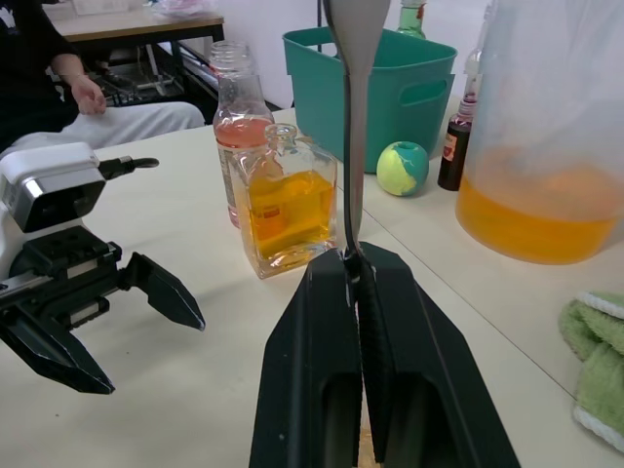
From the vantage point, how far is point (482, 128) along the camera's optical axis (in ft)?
1.239

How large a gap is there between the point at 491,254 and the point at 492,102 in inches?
6.31

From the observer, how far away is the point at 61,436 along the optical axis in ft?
0.854

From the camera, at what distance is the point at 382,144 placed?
1.661ft

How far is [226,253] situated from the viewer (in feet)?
1.360

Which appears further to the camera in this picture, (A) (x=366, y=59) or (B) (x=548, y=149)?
(B) (x=548, y=149)

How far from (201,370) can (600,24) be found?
0.394 meters

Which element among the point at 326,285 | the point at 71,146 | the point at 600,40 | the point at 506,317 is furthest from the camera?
the point at 506,317

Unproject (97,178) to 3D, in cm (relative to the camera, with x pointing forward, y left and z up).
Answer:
(21.3, 12.1, 2.9)

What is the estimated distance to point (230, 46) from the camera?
357mm

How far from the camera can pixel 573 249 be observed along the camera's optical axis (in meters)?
0.390

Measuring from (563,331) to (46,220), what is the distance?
394 millimetres

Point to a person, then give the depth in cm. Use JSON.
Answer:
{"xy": [38, 68], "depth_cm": 103.7}

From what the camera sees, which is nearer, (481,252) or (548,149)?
(548,149)

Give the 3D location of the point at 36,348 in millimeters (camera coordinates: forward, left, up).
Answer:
(197, 144, -62)

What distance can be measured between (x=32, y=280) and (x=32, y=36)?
3.666 ft

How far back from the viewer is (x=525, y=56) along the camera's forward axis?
31.4cm

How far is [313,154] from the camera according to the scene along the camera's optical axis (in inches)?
13.75
